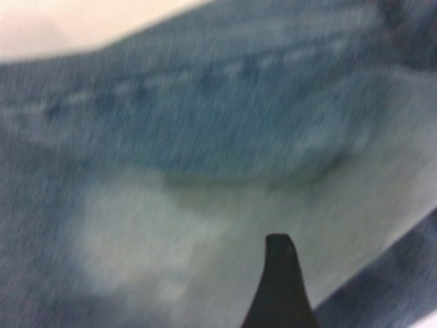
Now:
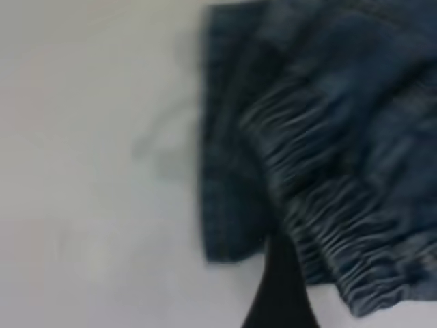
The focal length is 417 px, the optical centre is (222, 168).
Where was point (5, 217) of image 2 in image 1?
out of view
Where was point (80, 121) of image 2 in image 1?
out of view
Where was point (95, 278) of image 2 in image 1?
out of view
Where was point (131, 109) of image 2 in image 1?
out of view
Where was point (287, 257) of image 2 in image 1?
on the gripper
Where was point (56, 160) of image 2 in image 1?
out of view
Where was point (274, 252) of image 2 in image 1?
on the gripper
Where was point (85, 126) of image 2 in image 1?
out of view
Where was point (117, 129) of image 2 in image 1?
out of view
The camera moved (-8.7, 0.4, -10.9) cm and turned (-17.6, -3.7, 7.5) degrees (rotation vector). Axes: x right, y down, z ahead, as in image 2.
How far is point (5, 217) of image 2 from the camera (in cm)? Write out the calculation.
Same point in image 1: out of view, so can't triangulate
Estimated depth ≈ 30.2 cm
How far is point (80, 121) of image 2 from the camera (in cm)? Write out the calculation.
Same point in image 1: out of view, so can't triangulate
Estimated depth ≈ 29.3 cm
